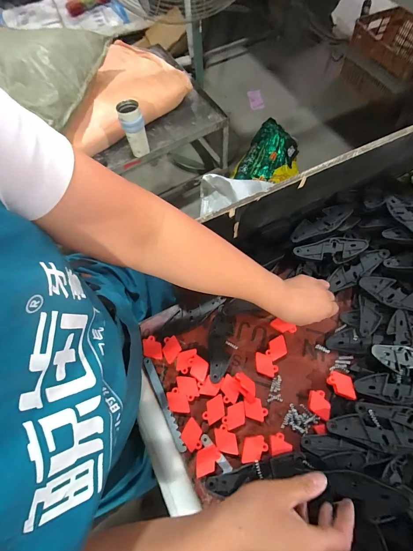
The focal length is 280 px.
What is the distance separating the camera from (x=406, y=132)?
45.4cm

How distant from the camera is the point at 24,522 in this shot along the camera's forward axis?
0.169 m

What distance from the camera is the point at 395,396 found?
0.407 metres

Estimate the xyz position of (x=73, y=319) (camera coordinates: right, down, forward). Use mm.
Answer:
(-110, 36, 231)

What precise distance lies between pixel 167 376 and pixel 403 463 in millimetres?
345

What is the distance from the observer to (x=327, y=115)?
5.930ft

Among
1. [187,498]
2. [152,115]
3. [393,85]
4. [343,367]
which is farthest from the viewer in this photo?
[393,85]

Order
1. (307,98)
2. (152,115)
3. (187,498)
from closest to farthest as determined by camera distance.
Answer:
1. (187,498)
2. (152,115)
3. (307,98)

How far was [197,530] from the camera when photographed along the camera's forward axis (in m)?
0.269

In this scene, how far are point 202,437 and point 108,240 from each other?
32.8 cm

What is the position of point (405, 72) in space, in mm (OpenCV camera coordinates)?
(1020, -1038, 1436)

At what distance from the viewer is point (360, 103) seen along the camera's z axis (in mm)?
1668

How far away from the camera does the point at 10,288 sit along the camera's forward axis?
6.95 inches

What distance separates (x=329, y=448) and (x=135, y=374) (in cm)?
30.1

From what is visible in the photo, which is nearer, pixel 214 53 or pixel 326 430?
pixel 326 430

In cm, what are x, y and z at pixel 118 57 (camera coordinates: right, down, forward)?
(-40.7, -100.6, 129.7)

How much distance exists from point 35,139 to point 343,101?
209.7 cm

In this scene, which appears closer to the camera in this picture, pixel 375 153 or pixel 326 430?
pixel 326 430

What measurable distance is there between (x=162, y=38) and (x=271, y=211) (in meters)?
2.193

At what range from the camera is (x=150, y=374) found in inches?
17.96

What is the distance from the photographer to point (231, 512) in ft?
0.905

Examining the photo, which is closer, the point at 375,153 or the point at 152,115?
the point at 375,153

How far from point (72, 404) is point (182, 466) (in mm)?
264
